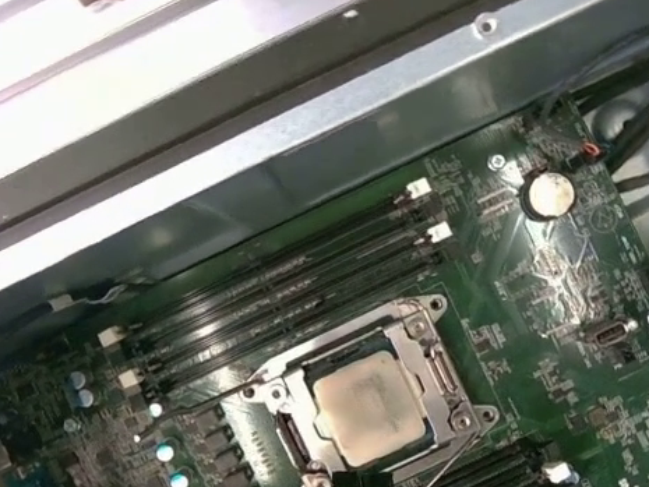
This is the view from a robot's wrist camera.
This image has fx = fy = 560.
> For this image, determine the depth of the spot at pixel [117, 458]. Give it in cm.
24.9cm.
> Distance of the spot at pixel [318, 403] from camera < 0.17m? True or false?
False
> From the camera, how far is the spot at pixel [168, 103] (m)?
Close to 0.105m.
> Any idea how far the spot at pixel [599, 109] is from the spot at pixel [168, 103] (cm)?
Around 23.3cm.
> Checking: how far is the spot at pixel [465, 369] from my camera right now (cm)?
24.7cm.
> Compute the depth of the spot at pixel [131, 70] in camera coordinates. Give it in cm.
28.8cm.
